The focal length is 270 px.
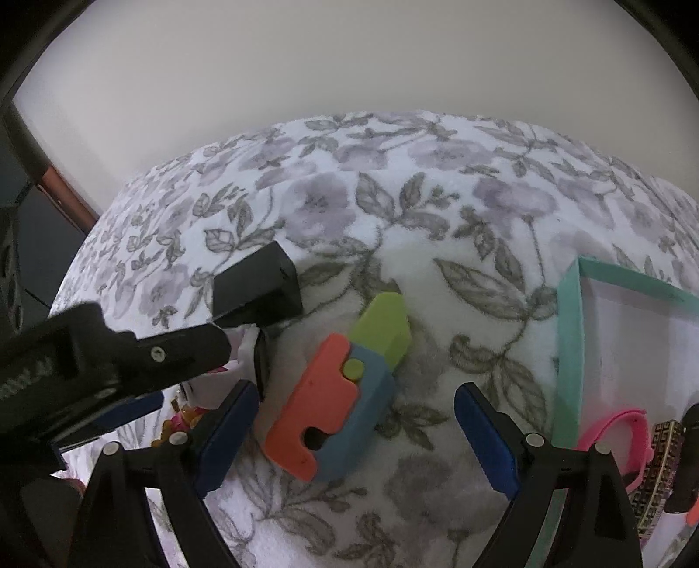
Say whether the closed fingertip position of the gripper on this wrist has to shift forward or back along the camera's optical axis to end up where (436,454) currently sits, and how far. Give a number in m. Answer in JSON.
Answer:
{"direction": "back", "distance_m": 0.019}

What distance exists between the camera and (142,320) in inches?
7.85

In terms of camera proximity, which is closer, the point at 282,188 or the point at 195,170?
the point at 282,188

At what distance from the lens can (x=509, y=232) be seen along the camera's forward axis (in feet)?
0.509

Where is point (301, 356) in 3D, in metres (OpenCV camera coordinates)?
(-0.030, 0.027, 0.149)

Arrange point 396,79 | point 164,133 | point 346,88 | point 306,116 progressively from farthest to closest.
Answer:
point 164,133
point 306,116
point 346,88
point 396,79

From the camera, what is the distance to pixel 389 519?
0.100 m

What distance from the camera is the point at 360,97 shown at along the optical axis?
0.896 ft

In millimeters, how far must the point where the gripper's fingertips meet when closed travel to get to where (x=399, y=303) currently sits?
46

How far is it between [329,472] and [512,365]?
0.104m

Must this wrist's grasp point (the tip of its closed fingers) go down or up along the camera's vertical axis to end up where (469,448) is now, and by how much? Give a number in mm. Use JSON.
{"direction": "down", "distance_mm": 31}

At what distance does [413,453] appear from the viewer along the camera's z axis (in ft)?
0.372

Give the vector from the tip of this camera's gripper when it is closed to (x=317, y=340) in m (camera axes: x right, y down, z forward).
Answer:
(-0.022, -0.018, 0.022)

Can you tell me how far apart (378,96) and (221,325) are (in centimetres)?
32.5

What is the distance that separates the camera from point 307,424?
112 mm

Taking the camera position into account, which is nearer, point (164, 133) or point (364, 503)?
point (364, 503)

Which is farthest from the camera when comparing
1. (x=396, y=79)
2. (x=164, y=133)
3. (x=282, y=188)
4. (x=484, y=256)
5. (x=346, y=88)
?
(x=164, y=133)

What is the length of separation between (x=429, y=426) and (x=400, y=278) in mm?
85

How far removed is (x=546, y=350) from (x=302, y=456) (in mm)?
135

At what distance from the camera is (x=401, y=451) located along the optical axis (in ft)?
0.378

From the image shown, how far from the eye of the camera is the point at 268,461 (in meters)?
0.125

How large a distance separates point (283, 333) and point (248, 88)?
0.389 m

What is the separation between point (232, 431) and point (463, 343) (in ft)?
0.380

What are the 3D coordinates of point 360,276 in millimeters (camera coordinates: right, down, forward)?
(4, -19, 164)

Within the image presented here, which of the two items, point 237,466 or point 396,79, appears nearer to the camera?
point 237,466

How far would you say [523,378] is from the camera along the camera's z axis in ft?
0.380

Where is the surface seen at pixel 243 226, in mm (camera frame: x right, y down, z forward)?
(-98, -72, 216)
